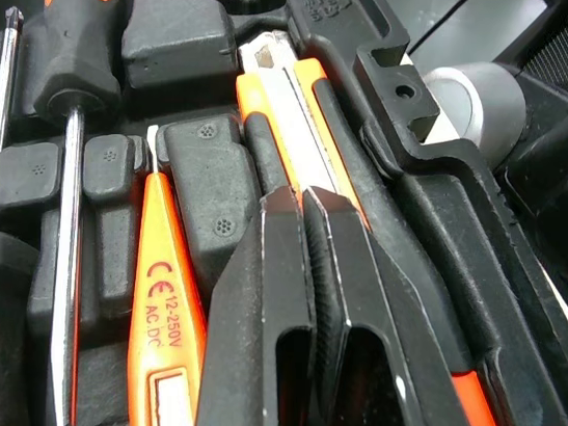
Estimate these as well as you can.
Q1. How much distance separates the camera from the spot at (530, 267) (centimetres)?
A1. 8.7 cm

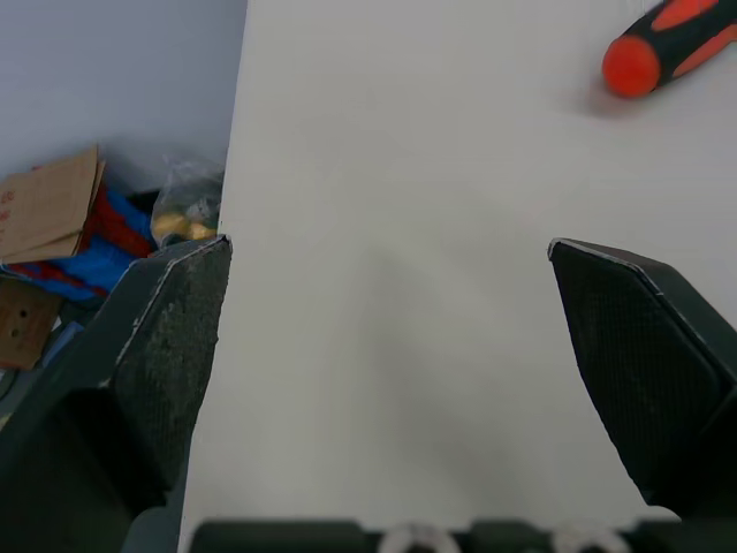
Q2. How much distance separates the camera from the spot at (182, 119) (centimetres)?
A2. 85.6 cm

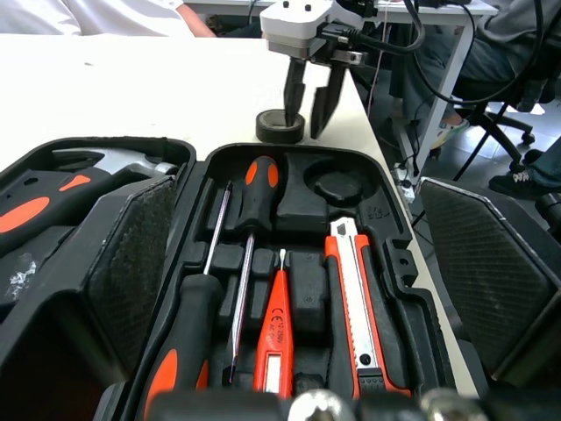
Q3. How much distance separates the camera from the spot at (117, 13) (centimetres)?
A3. 81.1 cm

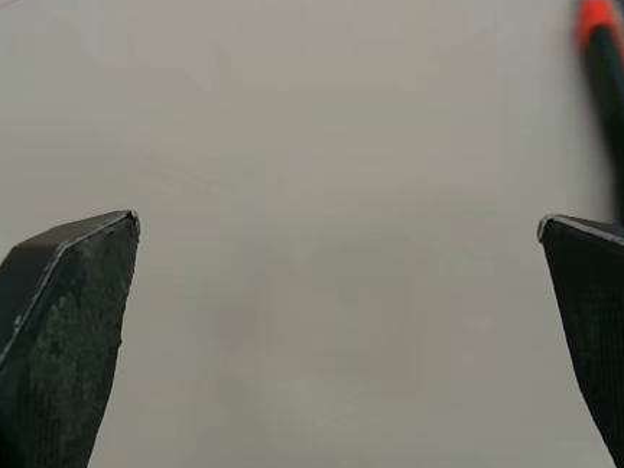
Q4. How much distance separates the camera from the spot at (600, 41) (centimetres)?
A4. 22.0 cm

